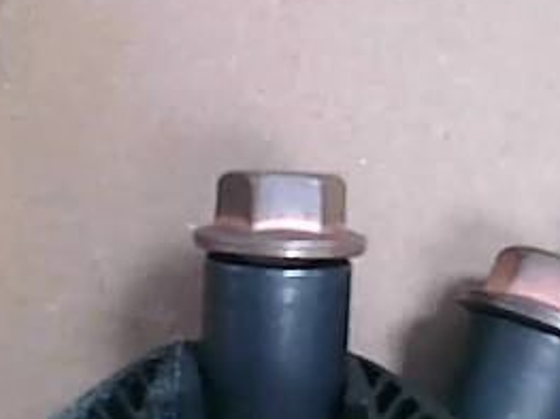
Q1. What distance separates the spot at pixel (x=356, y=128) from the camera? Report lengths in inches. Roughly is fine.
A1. 6 inches.

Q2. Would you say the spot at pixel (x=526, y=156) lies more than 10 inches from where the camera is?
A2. Nope.

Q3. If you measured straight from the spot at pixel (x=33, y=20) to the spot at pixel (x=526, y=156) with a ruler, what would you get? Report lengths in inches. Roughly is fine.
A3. 3 inches.

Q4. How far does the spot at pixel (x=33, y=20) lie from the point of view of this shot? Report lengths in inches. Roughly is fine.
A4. 7 inches.

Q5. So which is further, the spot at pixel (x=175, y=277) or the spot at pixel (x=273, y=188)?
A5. The spot at pixel (x=175, y=277).

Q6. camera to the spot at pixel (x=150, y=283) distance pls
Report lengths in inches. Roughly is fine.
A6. 6 inches.

